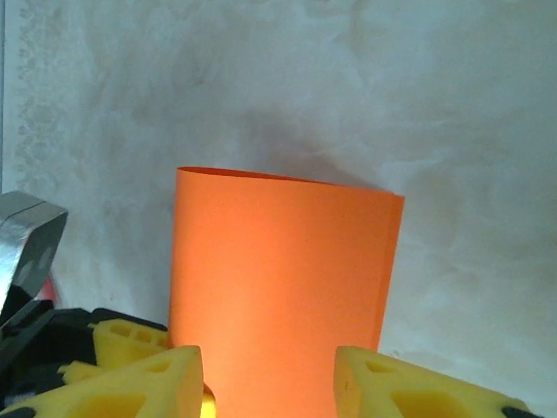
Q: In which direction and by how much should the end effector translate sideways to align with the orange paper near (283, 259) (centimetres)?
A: right by 0.6
